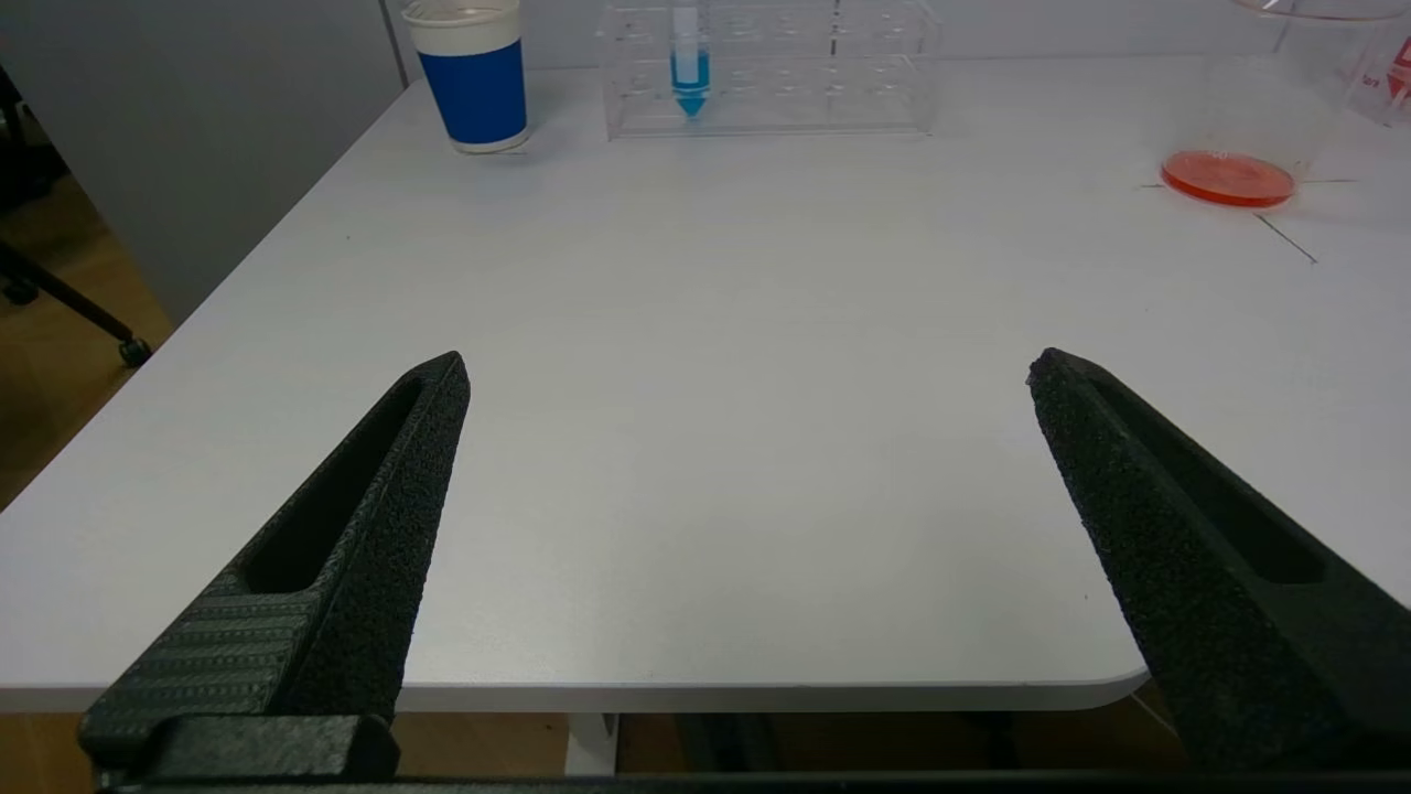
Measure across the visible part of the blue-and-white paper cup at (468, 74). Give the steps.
Real size: about 6.7 cm
Opposite edges: (427, 78), (522, 71)
Size in the image = sqrt((522 - 427)^2 + (78 - 71)^2) = 95 px
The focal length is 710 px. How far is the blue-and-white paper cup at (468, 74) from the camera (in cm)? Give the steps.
Distance = focal length * real size / size in the image = 710 * 6.7 / 95 = 50.1 cm
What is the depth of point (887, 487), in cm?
27.7
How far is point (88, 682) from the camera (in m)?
0.231
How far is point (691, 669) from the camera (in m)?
0.224
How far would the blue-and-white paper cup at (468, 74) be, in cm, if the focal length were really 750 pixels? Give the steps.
Distance = focal length * real size / size in the image = 750 * 6.7 / 95 = 52.9 cm
